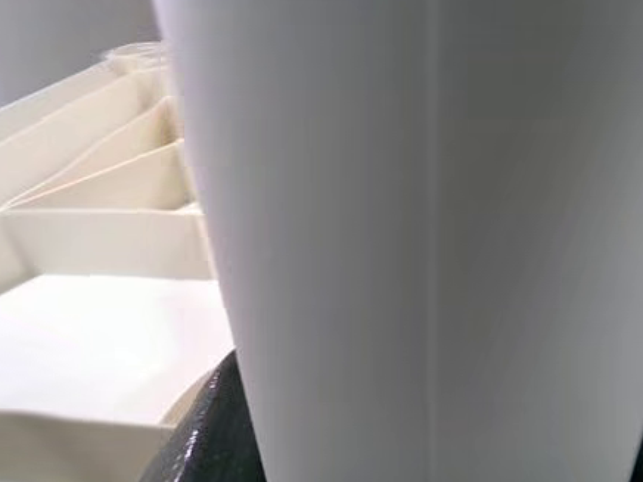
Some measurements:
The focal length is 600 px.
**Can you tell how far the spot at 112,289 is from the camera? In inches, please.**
12.0 inches

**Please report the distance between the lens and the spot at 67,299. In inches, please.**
11.7 inches

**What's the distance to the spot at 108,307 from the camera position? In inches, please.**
11.4 inches

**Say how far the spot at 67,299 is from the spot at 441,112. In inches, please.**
11.5 inches

